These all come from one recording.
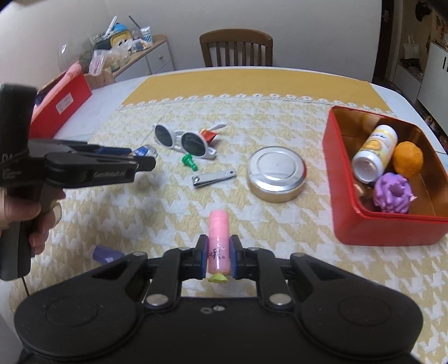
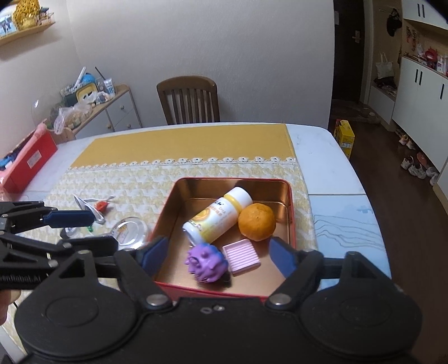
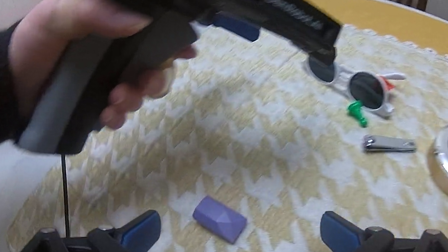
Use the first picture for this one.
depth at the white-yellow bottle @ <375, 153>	19.9 centimeters
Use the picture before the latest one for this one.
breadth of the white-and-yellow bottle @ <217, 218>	4.5 centimeters
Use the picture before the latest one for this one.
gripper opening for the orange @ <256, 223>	5.3 centimeters
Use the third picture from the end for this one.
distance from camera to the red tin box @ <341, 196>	19.1 centimeters
